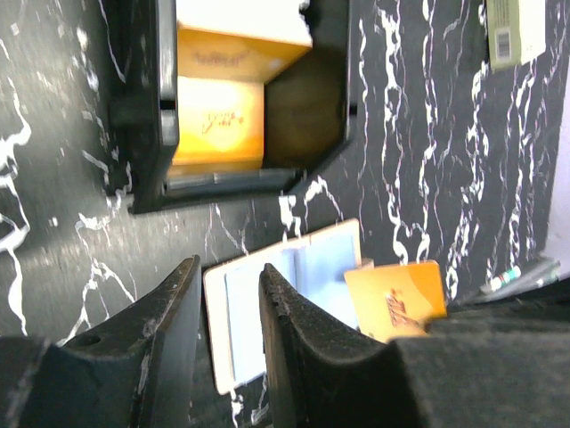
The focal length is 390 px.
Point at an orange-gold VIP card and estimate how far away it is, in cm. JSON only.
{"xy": [396, 292], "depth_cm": 24.4}
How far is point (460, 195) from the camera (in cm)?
44.9
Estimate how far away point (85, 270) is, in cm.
23.2
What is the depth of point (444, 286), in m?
0.469
